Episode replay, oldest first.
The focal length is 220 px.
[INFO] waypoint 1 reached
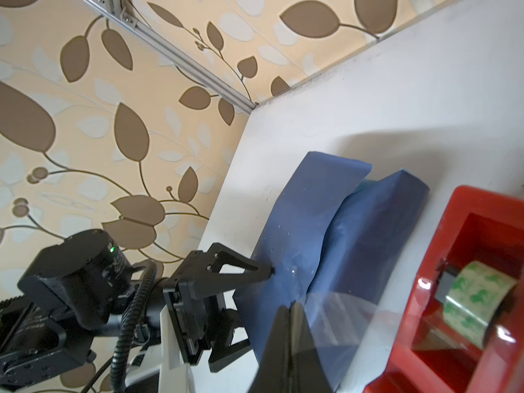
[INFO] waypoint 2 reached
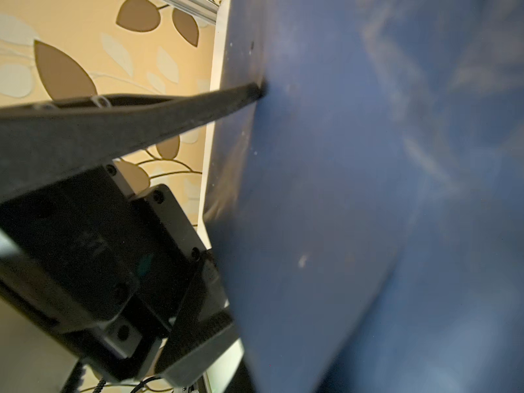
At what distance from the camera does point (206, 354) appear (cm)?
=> 10.4 centimetres.
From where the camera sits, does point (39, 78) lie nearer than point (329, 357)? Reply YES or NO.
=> NO.
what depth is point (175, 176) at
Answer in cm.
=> 64.9 centimetres.
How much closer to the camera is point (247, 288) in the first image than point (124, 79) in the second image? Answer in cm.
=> 31.2 centimetres.
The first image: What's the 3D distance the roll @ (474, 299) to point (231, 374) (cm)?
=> 36.5 centimetres.
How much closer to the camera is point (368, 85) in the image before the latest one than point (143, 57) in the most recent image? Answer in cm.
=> 27.7 centimetres.
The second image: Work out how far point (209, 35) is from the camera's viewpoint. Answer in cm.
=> 64.1 centimetres.
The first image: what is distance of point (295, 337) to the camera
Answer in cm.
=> 7.4 centimetres.
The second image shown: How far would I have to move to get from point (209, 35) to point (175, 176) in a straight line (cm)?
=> 38.7 centimetres.
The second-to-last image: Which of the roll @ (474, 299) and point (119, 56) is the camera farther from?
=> Point (119, 56).
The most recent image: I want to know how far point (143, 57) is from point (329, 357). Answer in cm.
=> 71.7 centimetres.
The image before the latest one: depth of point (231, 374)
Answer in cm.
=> 35.7 centimetres.
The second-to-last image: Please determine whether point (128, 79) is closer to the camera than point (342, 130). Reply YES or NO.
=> NO.
